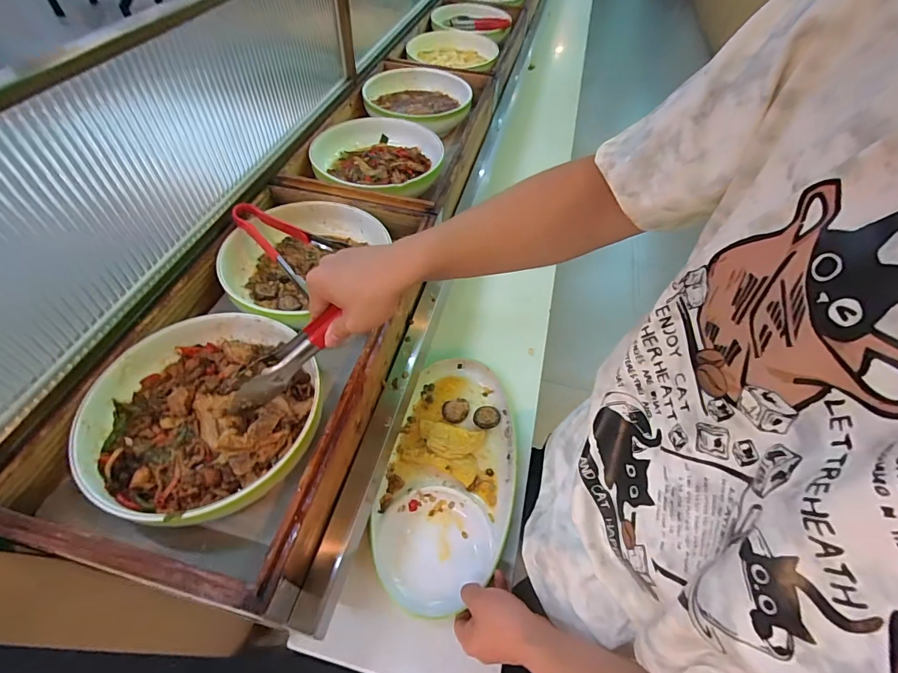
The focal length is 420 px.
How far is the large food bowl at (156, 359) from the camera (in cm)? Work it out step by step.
Edge pixels: (73, 420), (320, 420)
True span ≈ 27.2 cm
Span in the image = 320 − 73 = 247 px
Distance from the camera = focal length × true span / span in the image = 420 × 27.2 / 247 = 46.3 cm
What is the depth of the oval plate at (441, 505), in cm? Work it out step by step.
Edge pixels: (490, 371), (409, 613)
True span ≈ 37.4 cm
Span in the image = √((490 − 409)² + (613 − 371)²) = 255 px
Distance from the camera = focal length × true span / span in the image = 420 × 37.4 / 255 = 61.6 cm
